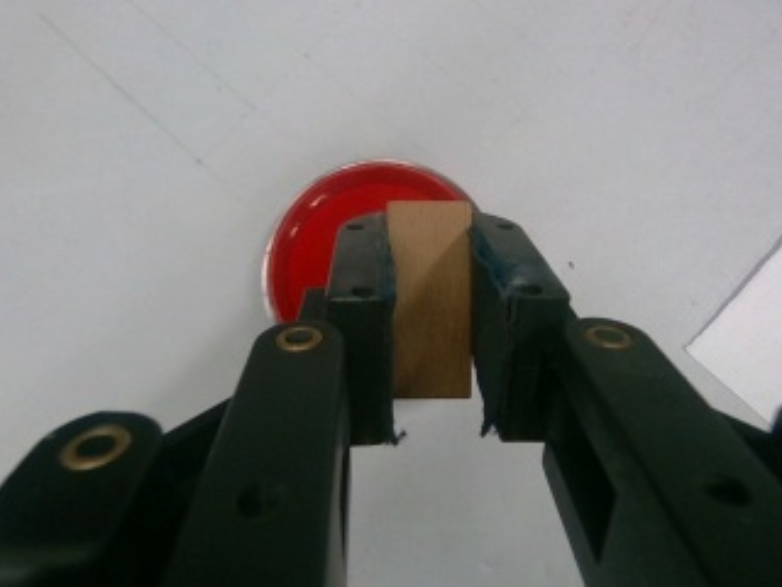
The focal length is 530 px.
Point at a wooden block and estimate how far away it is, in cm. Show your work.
Position in the image: (428, 226)
Endpoints: (428, 204), (428, 397)
Span in the image = 397 - 204 = 193 px
True span: about 3.8 cm
Distance from the camera = focal length * true span / span in the image = 530 * 3.8 / 193 = 10.4 cm
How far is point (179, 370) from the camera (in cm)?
19.5
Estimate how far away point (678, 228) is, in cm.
18.8
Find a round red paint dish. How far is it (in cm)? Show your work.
Position in the image: (353, 191)
Endpoints: (265, 277), (422, 169)
Span in the image = sqrt((422 - 265)^2 + (277 - 169)^2) = 191 px
True span: about 6.6 cm
Distance from the camera = focal length * true span / span in the image = 530 * 6.6 / 191 = 18.3 cm
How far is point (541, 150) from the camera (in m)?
0.20
